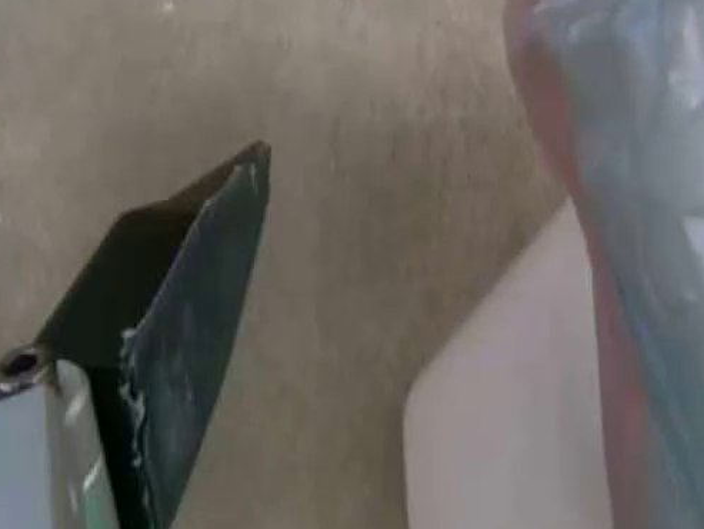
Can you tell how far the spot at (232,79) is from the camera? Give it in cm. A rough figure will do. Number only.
36
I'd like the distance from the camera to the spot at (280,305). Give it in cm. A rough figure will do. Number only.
34
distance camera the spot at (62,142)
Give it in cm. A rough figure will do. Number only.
33
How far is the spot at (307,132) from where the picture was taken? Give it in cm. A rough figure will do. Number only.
36
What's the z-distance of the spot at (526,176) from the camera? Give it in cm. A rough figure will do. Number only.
39
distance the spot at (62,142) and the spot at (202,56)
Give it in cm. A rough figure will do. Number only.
7
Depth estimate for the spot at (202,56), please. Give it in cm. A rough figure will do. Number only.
36
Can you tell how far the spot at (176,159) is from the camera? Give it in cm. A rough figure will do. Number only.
34
